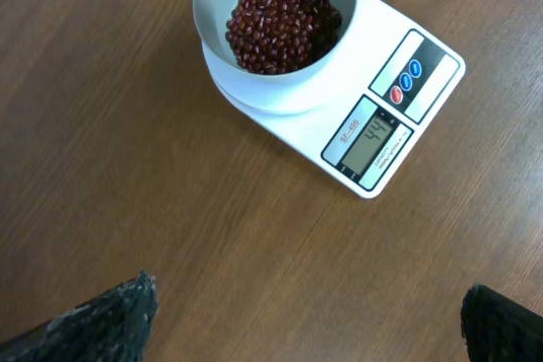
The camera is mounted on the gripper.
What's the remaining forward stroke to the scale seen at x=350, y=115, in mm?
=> approximately 214mm
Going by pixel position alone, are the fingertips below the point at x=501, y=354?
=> no
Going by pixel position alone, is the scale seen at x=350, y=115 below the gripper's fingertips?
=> no
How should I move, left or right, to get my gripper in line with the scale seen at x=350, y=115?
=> right
